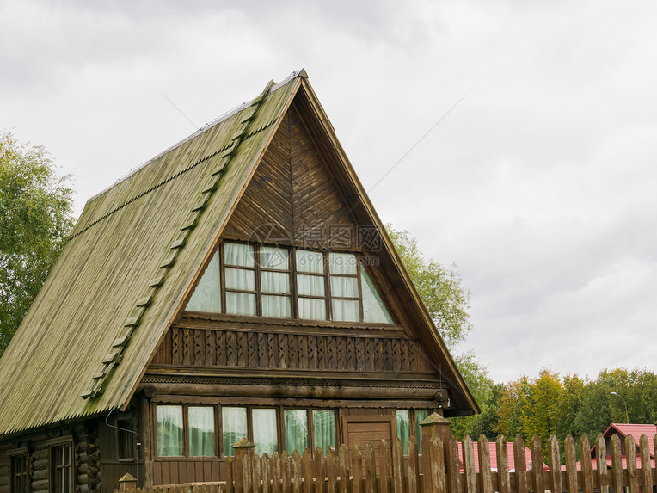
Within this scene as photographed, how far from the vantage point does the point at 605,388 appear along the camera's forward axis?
212 feet

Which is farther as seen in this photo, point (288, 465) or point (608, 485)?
point (288, 465)

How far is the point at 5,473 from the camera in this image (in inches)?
823

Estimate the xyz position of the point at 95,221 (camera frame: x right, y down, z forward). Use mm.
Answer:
(-6668, -712, 25306)

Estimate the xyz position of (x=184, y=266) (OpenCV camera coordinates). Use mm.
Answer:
(-2480, 340, 15276)

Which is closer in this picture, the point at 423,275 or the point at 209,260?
the point at 209,260

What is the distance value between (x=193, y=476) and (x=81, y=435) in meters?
3.11

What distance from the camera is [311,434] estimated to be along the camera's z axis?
54.3 feet

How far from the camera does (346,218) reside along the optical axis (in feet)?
59.0

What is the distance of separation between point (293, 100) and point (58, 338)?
24.8 ft

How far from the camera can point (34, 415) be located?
55.6 ft

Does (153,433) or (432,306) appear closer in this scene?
(153,433)

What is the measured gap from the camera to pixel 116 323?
16394 mm

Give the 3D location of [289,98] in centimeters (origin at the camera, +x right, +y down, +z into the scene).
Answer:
(-74, -279, 1679)

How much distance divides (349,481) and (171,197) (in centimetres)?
1236

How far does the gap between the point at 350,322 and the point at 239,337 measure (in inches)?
97.5

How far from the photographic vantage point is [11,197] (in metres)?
32.8

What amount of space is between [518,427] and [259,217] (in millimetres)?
65194

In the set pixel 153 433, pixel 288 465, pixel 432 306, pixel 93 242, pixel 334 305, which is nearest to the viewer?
pixel 288 465

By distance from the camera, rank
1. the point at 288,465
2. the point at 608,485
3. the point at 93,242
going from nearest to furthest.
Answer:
the point at 608,485
the point at 288,465
the point at 93,242

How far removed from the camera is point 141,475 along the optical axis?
14.4 meters

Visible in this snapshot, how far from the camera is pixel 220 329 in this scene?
15917 mm

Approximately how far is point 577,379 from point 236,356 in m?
62.7
